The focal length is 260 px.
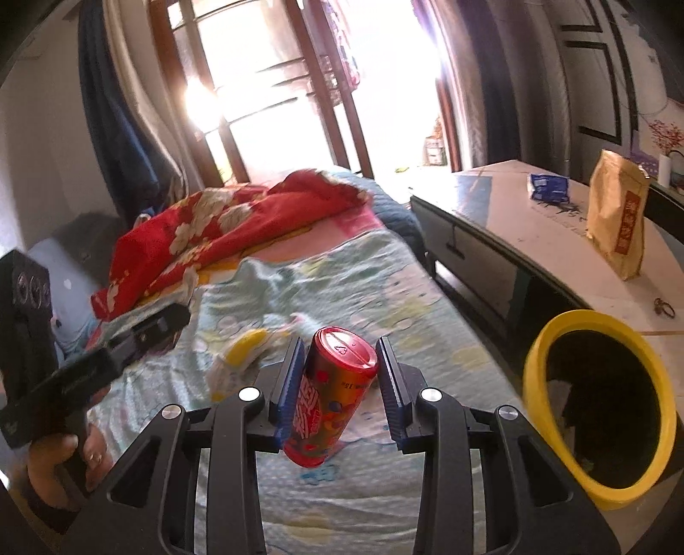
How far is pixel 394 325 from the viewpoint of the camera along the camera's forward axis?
0.274m

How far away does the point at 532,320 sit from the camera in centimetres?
53.0

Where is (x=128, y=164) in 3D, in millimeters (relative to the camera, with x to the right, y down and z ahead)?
(-1069, -589, 901)

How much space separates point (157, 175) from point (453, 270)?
4.693 ft

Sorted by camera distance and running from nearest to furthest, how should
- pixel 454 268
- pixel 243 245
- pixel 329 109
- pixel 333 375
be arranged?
1. pixel 333 375
2. pixel 243 245
3. pixel 454 268
4. pixel 329 109

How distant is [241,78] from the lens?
1.178 m

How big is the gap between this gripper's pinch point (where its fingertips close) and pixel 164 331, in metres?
0.118

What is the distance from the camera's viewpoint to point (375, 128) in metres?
2.152

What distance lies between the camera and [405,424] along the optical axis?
0.070 metres

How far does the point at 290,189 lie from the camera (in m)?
0.660

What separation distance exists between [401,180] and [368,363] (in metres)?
2.640

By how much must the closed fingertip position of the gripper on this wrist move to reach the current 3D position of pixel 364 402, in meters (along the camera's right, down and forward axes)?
(0.020, 0.070, 0.081)

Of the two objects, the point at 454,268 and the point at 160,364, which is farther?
the point at 454,268

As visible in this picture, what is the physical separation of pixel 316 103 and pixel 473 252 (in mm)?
1300

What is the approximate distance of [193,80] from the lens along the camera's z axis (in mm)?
1086

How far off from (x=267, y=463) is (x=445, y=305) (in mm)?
246

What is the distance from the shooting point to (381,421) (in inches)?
7.55

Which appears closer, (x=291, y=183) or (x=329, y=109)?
(x=291, y=183)

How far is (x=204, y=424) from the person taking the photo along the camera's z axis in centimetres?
6.5

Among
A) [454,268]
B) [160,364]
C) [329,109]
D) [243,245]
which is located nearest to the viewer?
[160,364]

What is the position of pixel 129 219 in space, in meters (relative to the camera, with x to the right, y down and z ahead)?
(-1.091, -0.316, 1.011)

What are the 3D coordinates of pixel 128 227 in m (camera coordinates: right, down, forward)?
(-1.098, -0.274, 1.014)

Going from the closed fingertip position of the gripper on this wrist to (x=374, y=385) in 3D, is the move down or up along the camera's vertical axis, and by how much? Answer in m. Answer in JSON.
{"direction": "down", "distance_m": 0.057}

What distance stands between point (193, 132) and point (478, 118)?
1779 millimetres

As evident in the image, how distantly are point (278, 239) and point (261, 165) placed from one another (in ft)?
4.097

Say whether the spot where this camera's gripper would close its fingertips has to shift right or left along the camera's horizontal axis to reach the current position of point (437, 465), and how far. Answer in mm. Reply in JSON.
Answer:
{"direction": "right", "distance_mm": 23}

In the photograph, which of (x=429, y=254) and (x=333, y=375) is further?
(x=429, y=254)
